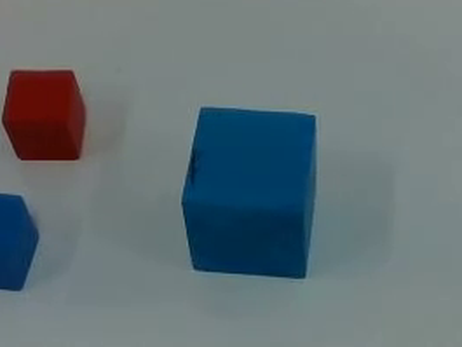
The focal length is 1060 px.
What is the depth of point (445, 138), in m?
0.500
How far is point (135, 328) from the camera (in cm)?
43.4
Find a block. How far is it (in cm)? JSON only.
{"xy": [44, 107], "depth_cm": 47.5}
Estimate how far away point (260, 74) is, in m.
0.527
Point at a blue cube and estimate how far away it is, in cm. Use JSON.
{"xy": [250, 189], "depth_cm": 41.3}
